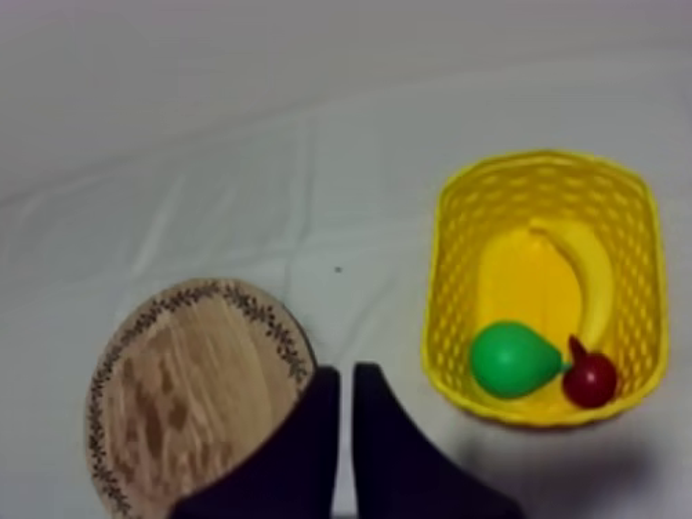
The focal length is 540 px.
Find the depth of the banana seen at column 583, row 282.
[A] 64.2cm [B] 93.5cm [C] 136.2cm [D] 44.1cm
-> [D] 44.1cm
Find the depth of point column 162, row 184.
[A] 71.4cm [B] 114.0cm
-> [A] 71.4cm
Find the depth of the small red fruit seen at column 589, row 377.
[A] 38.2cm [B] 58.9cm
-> [A] 38.2cm
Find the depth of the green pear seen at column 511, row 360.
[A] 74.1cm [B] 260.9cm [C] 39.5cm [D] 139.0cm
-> [C] 39.5cm
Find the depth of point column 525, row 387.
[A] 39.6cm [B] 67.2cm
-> [A] 39.6cm
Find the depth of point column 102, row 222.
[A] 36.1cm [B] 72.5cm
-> [B] 72.5cm
